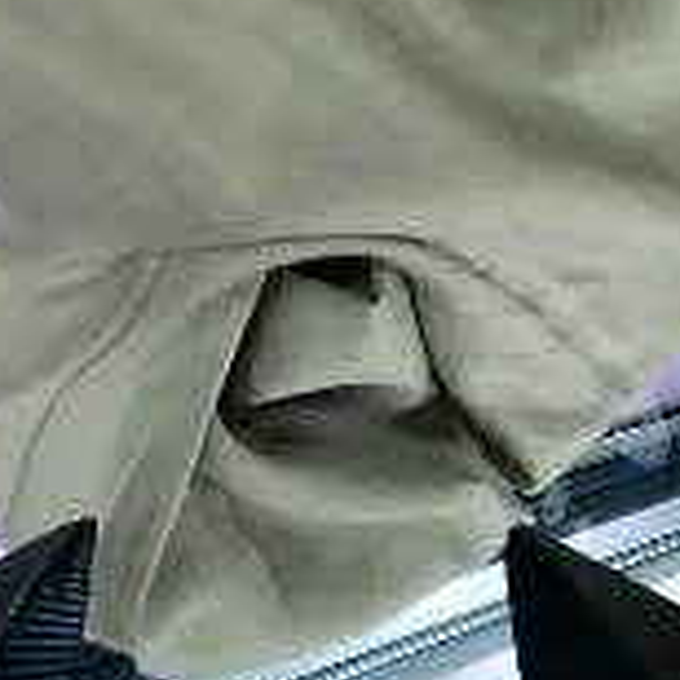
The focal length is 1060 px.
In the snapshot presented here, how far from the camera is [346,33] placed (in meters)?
0.20

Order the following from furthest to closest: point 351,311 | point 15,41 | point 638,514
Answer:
point 638,514 → point 351,311 → point 15,41

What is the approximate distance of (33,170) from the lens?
188 millimetres

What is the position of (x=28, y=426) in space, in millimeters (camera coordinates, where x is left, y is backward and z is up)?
(65, -218, -18)

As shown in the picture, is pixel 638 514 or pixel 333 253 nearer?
pixel 333 253

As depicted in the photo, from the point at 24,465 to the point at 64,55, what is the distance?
91mm

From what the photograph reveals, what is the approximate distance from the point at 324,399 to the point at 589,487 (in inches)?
5.85

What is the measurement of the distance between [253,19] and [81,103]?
0.04m

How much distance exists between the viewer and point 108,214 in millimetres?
201

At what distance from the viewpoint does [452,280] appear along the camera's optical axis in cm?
25.3

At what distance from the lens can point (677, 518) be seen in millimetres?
422

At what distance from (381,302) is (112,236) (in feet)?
0.23

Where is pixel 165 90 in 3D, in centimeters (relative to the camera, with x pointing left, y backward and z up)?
(3.1, -18.9, 4.5)

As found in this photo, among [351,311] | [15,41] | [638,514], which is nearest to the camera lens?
[15,41]

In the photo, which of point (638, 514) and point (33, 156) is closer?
point (33, 156)

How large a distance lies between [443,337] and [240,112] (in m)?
0.09

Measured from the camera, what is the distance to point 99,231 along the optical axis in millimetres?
204

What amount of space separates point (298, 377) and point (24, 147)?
8.8 centimetres

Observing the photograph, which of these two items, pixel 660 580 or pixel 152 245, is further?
pixel 660 580

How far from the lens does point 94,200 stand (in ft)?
0.65

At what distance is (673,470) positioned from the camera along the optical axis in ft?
1.31

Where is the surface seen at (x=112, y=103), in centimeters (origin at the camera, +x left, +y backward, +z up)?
(4.0, -18.5, 4.2)

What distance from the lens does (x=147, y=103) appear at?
7.43 inches
